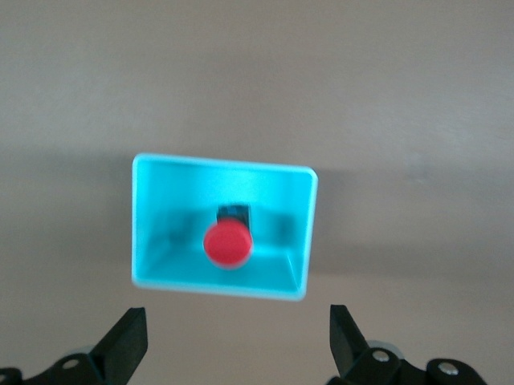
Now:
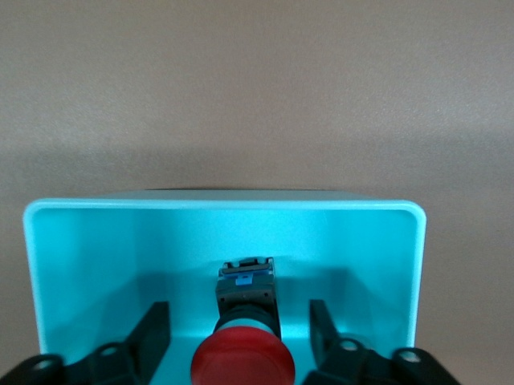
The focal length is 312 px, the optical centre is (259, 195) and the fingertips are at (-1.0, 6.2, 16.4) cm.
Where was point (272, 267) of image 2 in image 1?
[248, 208]
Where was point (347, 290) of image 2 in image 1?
[289, 228]
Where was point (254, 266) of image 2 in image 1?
[239, 208]
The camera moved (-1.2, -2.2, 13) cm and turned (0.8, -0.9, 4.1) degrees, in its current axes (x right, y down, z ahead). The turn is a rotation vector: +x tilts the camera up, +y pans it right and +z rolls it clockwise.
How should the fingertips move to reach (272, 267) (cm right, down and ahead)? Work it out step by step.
In image 1: (248, 208)
Lens distortion: small
Without the rotation = (248, 208) rotated by (-0.8, 0.9, -4.1) degrees = (254, 213)
Disparity in y = 213 − 267 = -54 px
Pixels from centre = 213 − 195 = 18 px
Depth = (focal length × move down − pixels from centre × move ahead) / disparity = (312 × (-2.2) − 18 × 13) / (-54) = (-686.4 − 234) / (-54) = -920.4 / (-54) = 17.0 cm
Right of the camera = (x − centre x) × depth / focal length = (272 − 259) × 17.0 / 312 = 0.7 cm
Down from the camera = (y − centre y) × depth / focal length = (267 − 195) × 17.0 / 312 = 3.9 cm
Offset = (right, down, depth) − fingertips = (0.7, 3.9, 17.0) − (-1.0, 6.2, 16.4) = (1.7, -2.3, 0.6) cm
If I closed now, would that point be between the fingertips? no
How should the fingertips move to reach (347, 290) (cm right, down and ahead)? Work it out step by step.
In image 1: (289, 228)
Lens distortion: small
Without the rotation = (289, 228) rotated by (-0.8, 0.9, -4.1) degrees = (296, 230)
Disparity in y = 230 − 290 = -60 px
Pixels from centre = 230 − 195 = 35 px
Depth = (focal length × move down − pixels from centre × move ahead) / disparity = (312 × (-2.2) − 35 × 13) / (-60) = (-686.4 − 455) / (-60) = -1141.4 / (-60) = 19.0 cm
Right of the camera = (x − centre x) × depth / focal length = (347 − 259) × 19.0 / 312 = 5.4 cm
Down from the camera = (y − centre y) × depth / focal length = (290 − 195) × 19.0 / 312 = 5.8 cm
Offset = (right, down, depth) − fingertips = (5.4, 5.8, 19.0) − (-1.0, 6.2, 16.4) = (6.4, -0.4, 2.6) cm
If I closed now, would that point be between the fingertips? no
